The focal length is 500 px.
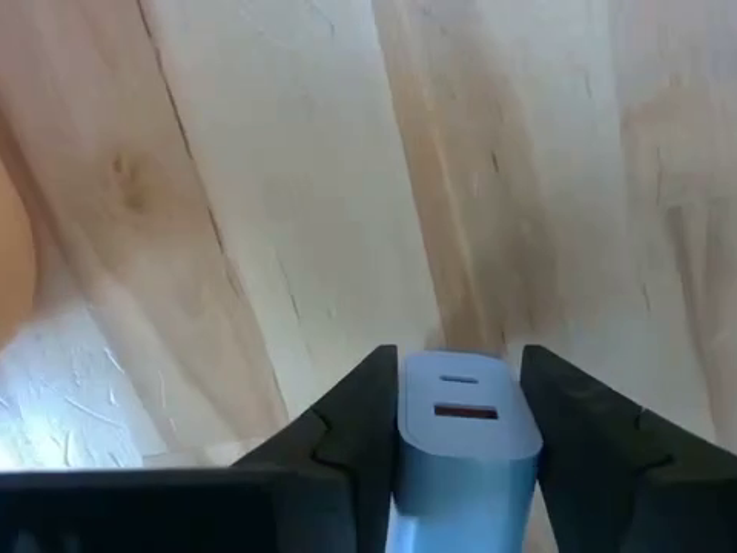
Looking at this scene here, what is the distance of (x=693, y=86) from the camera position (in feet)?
0.342

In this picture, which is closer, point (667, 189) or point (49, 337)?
point (667, 189)

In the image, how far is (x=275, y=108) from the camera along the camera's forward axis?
11.3 centimetres

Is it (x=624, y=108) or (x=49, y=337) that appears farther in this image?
(x=49, y=337)

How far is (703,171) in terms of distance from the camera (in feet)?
0.358

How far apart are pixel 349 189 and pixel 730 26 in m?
0.091

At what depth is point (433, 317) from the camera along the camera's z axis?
124mm

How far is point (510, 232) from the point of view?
0.116 metres

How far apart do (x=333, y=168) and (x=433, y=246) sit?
3.0 centimetres

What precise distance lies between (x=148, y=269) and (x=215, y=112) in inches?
1.62

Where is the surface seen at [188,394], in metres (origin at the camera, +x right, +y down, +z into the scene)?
(-0.047, 0.031, 0.134)

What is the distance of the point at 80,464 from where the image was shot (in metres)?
0.141

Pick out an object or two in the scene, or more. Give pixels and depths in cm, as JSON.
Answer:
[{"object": "pale blue block", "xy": [456, 446], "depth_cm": 7.9}]

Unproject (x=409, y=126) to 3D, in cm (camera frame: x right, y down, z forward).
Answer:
(0.9, -3.4, 11.2)

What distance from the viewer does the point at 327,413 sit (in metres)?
0.073

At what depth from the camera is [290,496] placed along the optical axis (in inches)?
1.60

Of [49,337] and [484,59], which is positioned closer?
[484,59]

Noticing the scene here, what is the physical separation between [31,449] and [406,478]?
0.381ft
